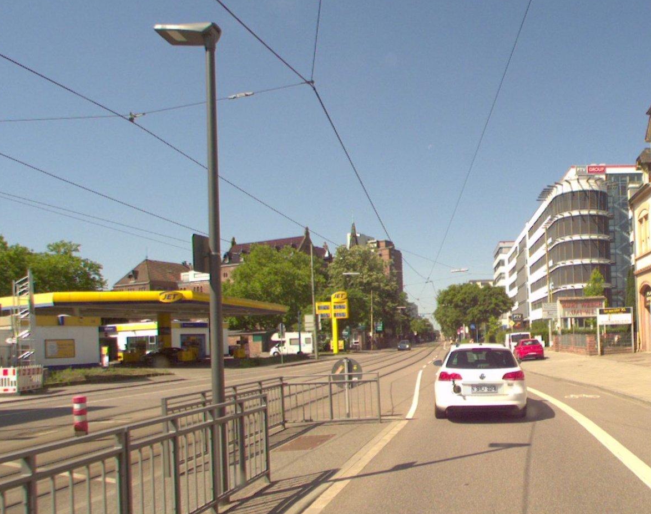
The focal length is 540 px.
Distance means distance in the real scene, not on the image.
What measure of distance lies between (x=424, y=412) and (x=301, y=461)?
4466mm

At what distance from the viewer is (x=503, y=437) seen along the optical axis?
24.6 ft

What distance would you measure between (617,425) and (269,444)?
5594mm

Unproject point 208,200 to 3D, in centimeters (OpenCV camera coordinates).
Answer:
(-99, -49, 568)

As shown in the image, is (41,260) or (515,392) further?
(41,260)

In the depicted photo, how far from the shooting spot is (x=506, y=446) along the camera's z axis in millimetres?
6695

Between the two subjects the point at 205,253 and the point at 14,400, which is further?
the point at 14,400

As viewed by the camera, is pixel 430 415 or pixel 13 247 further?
pixel 13 247

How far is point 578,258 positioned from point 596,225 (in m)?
5.16

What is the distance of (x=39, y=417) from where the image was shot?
15484 mm

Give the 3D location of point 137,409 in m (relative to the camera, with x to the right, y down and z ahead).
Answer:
(-4.83, 4.18, 16.28)

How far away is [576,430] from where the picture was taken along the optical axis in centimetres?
751

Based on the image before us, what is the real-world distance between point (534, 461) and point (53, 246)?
298ft

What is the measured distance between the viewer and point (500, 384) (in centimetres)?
854

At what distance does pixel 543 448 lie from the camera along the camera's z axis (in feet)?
21.2

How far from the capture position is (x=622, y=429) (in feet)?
24.0

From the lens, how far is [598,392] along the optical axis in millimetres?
12605

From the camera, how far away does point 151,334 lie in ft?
237

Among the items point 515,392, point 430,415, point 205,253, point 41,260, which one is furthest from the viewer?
point 41,260

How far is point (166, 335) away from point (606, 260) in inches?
1997

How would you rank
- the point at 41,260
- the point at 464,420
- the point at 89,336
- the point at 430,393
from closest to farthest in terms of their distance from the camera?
the point at 464,420 → the point at 430,393 → the point at 89,336 → the point at 41,260

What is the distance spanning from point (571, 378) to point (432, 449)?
39.5 ft

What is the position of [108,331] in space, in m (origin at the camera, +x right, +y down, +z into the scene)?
(-25.18, 9.70, 76.41)
